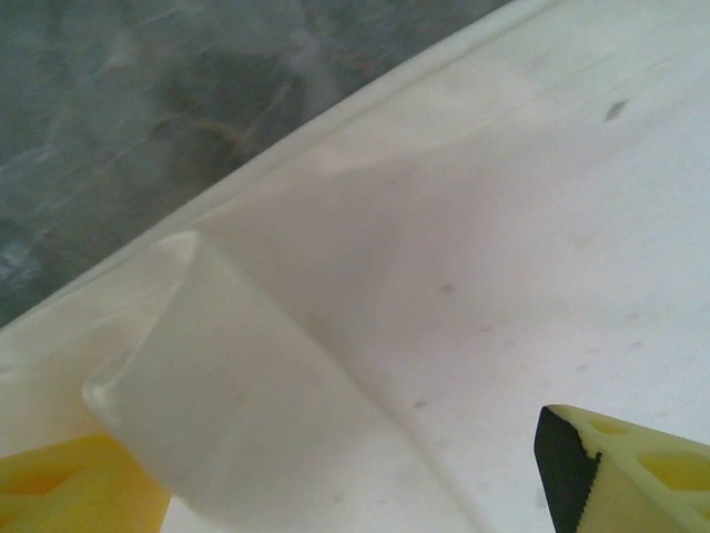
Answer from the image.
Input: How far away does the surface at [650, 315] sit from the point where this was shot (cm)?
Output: 12.8 cm
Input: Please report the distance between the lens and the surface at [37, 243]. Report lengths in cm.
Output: 8.2 cm
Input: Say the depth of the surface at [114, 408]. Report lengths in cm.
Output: 9.2 cm
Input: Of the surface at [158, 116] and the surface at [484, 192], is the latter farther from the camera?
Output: yes
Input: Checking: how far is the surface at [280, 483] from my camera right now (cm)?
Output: 11.2 cm
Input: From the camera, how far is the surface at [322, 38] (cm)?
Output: 8.3 cm
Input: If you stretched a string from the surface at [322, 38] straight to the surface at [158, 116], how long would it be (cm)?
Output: 3.4 cm
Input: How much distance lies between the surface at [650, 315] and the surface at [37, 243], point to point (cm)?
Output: 15.6 cm
